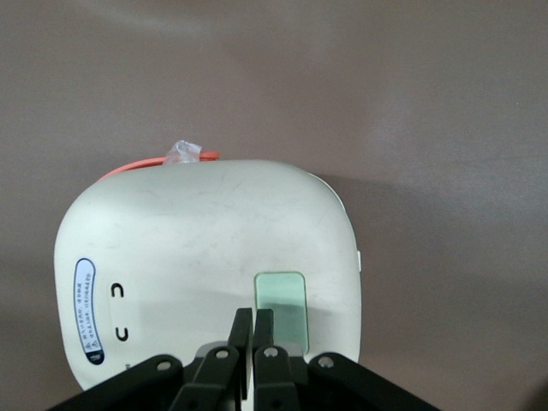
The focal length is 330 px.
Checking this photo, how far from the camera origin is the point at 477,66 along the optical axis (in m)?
0.303

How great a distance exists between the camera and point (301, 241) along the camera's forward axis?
16.9 centimetres

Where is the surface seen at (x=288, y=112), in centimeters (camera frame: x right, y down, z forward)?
(1.1, -9.7, 34.1)

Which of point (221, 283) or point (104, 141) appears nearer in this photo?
point (221, 283)

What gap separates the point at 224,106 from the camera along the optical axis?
35.5 centimetres

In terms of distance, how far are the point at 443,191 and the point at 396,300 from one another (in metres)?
0.118

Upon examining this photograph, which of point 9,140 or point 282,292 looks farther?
point 9,140

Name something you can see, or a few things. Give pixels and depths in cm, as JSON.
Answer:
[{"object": "rice cooker", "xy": [197, 231], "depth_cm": 17.4}, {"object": "pale green rectangular button", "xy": [282, 305], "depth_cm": 16.5}]

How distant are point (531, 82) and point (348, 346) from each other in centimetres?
29.3

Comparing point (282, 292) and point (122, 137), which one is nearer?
point (282, 292)

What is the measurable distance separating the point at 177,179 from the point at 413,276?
0.254 m

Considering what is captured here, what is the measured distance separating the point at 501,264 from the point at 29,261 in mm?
548

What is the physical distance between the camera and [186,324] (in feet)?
0.588

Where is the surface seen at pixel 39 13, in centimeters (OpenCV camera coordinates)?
(-28.6, -23.2, 39.4)

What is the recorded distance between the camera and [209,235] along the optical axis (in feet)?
0.568

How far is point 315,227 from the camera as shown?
0.171 meters

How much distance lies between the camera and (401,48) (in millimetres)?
315

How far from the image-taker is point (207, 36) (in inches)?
13.92
